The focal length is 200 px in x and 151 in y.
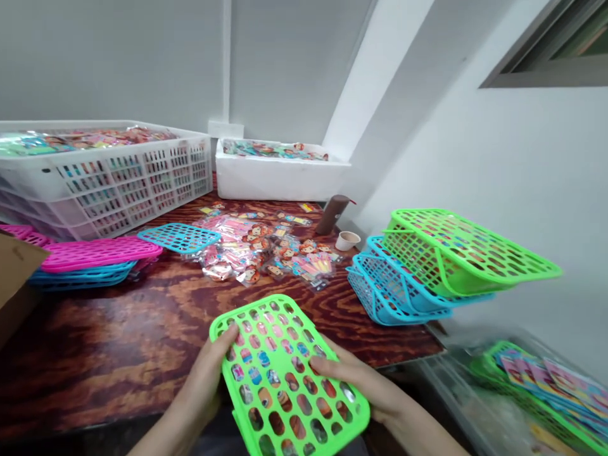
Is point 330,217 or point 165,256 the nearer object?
point 165,256

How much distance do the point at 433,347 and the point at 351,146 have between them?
959mm

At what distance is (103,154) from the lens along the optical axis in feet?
1.22

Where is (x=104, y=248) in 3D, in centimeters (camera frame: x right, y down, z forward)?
(-48.0, 6.6, 40.2)

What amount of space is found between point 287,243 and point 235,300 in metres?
0.28

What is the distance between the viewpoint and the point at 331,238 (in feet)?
2.49

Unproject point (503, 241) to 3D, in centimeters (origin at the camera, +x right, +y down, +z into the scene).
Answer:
(31.2, 2.8, 37.4)

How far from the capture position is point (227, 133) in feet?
3.00

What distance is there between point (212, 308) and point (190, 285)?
95mm

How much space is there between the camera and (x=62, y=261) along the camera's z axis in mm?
321

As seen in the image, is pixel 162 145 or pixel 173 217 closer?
pixel 162 145

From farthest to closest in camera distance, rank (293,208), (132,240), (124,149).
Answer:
1. (293,208)
2. (132,240)
3. (124,149)

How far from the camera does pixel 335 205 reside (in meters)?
0.67

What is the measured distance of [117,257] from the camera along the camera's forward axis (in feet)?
1.24

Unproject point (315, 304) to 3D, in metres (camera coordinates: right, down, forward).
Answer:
(0.026, 0.246, 0.489)

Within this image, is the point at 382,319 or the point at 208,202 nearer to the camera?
the point at 382,319

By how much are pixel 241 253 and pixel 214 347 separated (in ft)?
1.06

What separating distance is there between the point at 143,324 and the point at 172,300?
2.78 inches

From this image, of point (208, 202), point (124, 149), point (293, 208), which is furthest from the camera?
point (293, 208)

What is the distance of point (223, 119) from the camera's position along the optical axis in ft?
2.99

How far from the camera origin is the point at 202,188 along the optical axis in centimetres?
80.3

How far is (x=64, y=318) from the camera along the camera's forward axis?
1.005 feet

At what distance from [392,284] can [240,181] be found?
67.5 centimetres
